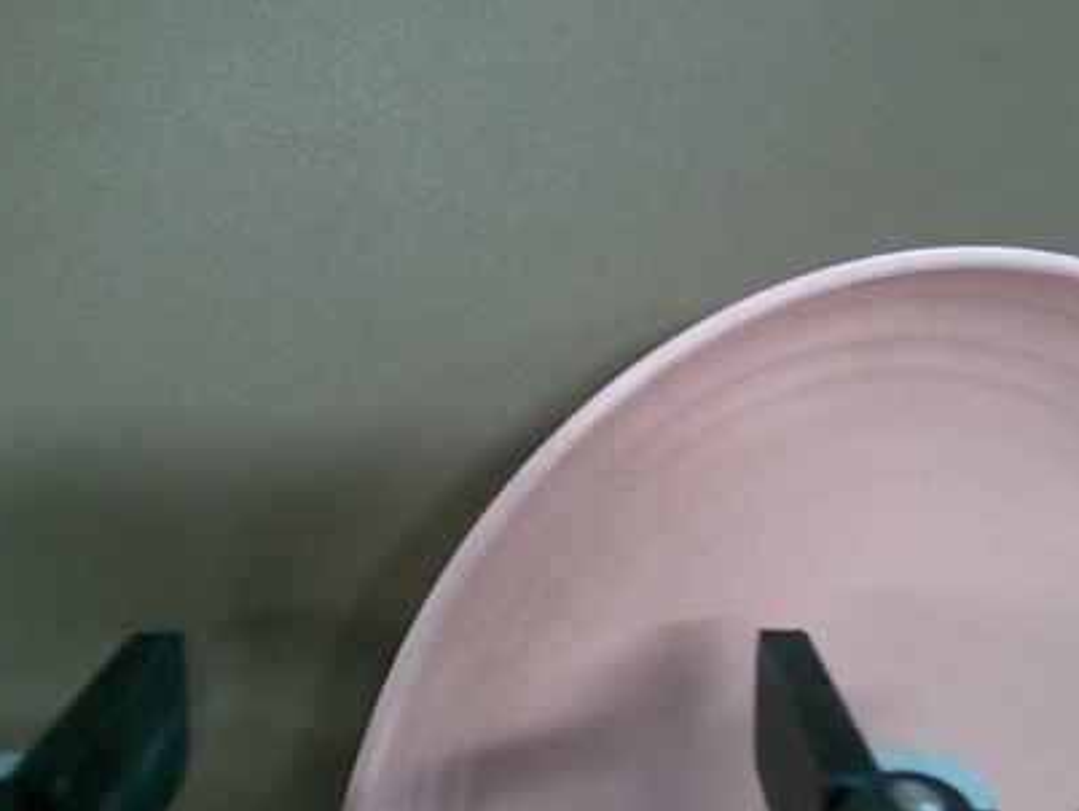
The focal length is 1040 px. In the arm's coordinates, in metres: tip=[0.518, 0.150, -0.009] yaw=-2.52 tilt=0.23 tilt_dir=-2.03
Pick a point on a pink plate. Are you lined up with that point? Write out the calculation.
Pink plate: at (1069, 530)
Going straight down, the gripper lands at: (472, 660)
Gap right in the image ≈ 0.106 m
Gap up in the image ≈ 0.015 m
Image right, in the arm's axes = (cos(yaw), sin(yaw)) = (cos(-2.52), sin(-2.52)) = (-0.813, -0.582)
Image up, in the arm's axes = (-sin(yaw), cos(yaw)) = (0.582, -0.813)
Move = gap right × image right + gap up × image up = 0.106 × (-0.813, -0.582) + 0.015 × (0.582, -0.813) = (-0.077, -0.074) m
Target = tip + move = (0.518, 0.150) + (-0.077, -0.074) = (0.441, 0.076) m
Distance to move = √((-0.077)² + (-0.074)²) = 0.107 m
Lined up (within 0.02 m)? 0.107 ≥ 0.02, so no
